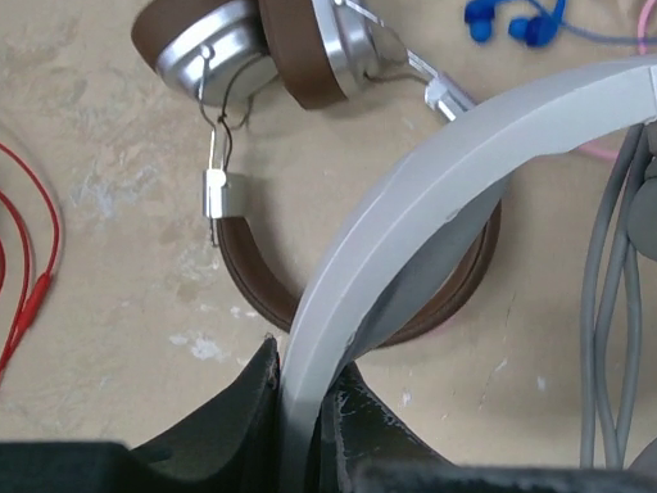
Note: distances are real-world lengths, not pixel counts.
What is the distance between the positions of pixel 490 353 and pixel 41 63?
0.34 metres

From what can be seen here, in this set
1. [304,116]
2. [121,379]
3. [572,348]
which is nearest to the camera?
[572,348]

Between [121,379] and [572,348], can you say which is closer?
[572,348]

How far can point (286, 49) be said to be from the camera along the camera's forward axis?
257mm

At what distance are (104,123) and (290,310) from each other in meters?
0.18

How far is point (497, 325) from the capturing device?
11.41 inches

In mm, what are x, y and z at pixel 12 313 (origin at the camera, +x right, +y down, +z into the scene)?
(-213, 46, 373)

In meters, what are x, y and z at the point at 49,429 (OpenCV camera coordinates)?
(-0.184, 0.120, 0.362)

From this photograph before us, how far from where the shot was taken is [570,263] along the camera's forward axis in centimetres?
28.2

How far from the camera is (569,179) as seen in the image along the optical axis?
0.932 ft

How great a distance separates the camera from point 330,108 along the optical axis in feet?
1.05

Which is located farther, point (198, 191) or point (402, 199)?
point (198, 191)

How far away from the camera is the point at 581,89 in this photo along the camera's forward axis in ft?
0.30

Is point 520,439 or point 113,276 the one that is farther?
point 113,276

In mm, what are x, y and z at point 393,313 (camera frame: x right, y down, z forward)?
(13, 14, 114)

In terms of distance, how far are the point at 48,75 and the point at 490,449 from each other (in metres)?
0.36

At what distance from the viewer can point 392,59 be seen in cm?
27.6

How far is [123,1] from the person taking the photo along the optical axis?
0.36 meters

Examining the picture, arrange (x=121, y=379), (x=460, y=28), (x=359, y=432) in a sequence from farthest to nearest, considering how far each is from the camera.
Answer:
1. (x=121, y=379)
2. (x=460, y=28)
3. (x=359, y=432)

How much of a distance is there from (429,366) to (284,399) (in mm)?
210

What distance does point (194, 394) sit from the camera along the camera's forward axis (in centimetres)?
33.5

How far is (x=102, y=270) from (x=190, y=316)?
7.0 cm

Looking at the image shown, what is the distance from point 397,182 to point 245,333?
243 mm
